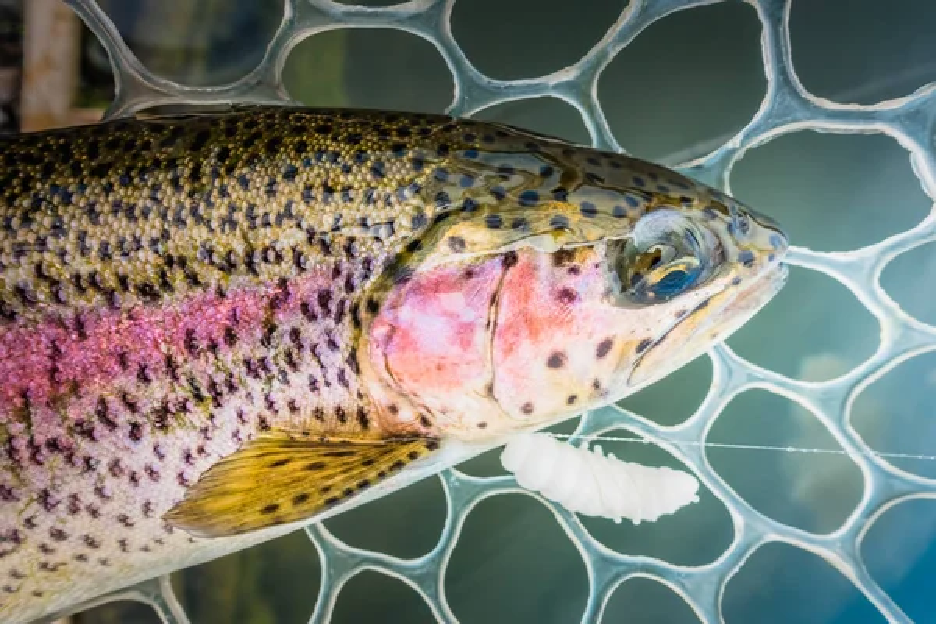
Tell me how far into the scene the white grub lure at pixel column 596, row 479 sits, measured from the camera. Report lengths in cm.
About 17 cm from the camera.
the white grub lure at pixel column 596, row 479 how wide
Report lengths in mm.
Roughly 13 mm.
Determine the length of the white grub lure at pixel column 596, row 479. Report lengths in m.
Probably 0.04 m.
